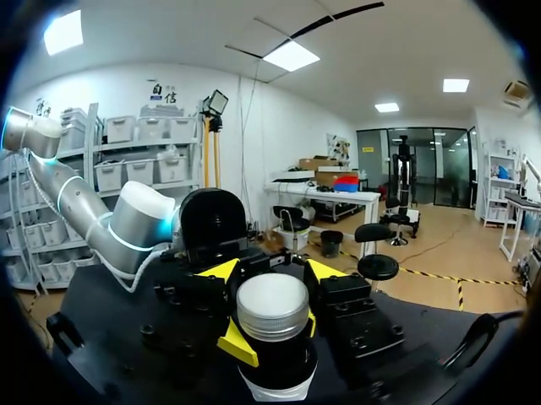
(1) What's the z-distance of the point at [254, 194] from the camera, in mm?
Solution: 2661 millimetres
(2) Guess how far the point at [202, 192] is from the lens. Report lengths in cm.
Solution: 15.4 centimetres
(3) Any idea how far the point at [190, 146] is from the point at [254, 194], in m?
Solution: 1.188 metres
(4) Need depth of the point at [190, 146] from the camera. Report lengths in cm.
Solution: 183.4 centimetres
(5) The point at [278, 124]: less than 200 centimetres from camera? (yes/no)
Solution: no
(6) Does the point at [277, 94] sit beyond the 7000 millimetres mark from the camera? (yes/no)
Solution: no
